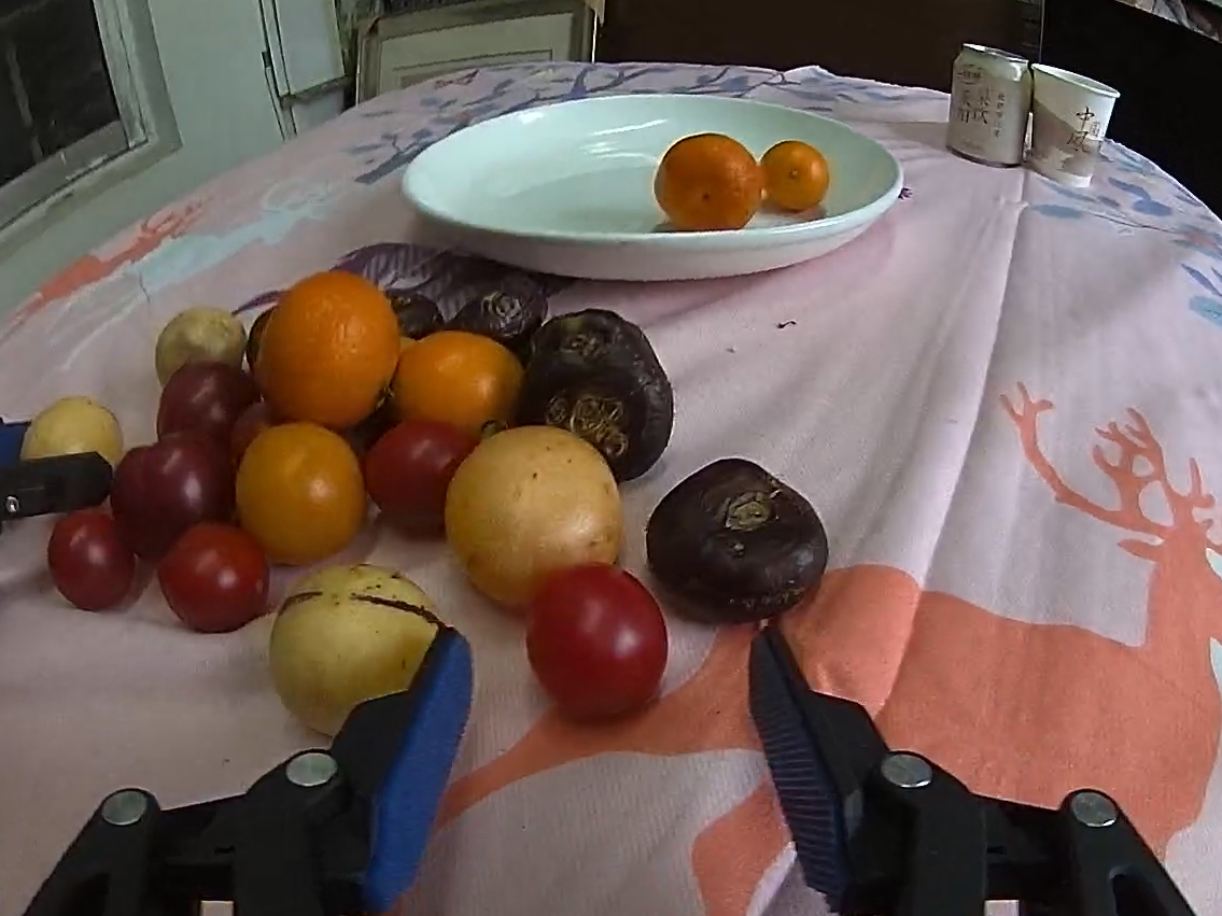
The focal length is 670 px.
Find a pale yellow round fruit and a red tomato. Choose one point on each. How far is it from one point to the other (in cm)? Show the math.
Pale yellow round fruit: pixel (533, 502), depth ≈ 14.5 cm
Red tomato: pixel (599, 633), depth ≈ 12.5 cm
Offset across the image ≈ 2.9 cm
Depth offset = 14.5 − 12.5 = 2.0 cm
Straight-line distance = √(offset across the image² + depth offset²) = √(2.9² + 2.0²) = 3.5 cm
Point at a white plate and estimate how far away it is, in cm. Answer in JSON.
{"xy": [545, 186], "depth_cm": 35.1}
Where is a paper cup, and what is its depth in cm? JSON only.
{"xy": [1071, 108], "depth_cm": 33.5}
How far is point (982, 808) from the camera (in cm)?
6.5
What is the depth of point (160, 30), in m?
0.905
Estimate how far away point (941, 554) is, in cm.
15.2
